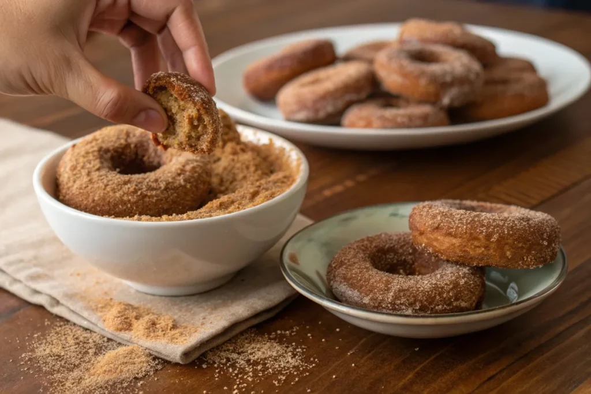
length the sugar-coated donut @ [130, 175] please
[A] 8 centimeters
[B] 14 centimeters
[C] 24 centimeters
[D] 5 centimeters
[A]
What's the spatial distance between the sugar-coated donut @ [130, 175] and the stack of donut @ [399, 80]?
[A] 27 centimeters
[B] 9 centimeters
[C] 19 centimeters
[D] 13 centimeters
[A]
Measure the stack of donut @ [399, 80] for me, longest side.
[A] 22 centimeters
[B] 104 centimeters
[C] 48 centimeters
[A]
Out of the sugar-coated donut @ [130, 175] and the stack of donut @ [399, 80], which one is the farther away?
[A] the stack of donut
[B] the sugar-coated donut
[A]
